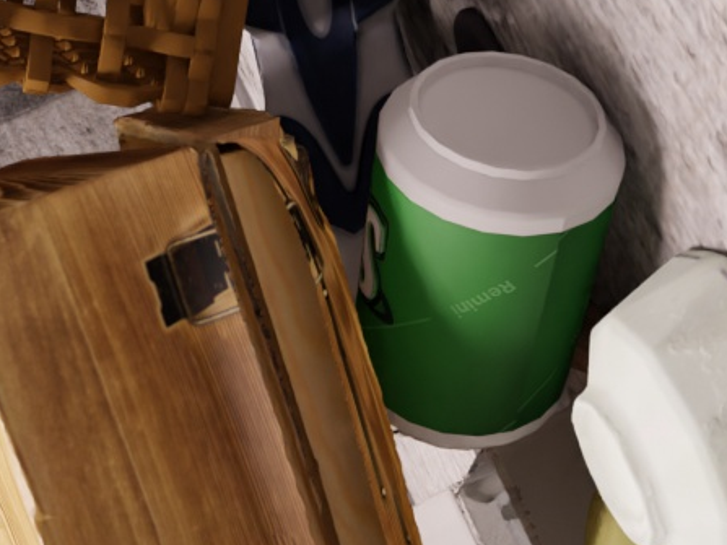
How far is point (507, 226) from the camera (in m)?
0.515
